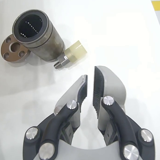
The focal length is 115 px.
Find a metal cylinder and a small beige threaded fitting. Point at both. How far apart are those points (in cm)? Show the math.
Metal cylinder: pixel (38, 35), depth ≈ 14.4 cm
Small beige threaded fitting: pixel (72, 54), depth ≈ 18.5 cm
Gap across the image ≈ 4.3 cm
Depth gap = 18.5 - 14.4 = 4.1 cm
Total distance = √(gap across the image² + depth gap²) = √(4.3² + 4.1²) = 5.9 cm
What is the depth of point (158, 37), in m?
0.201
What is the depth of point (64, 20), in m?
0.230
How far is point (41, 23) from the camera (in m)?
0.165
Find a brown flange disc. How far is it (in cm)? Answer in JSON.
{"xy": [13, 50], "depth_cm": 20.6}
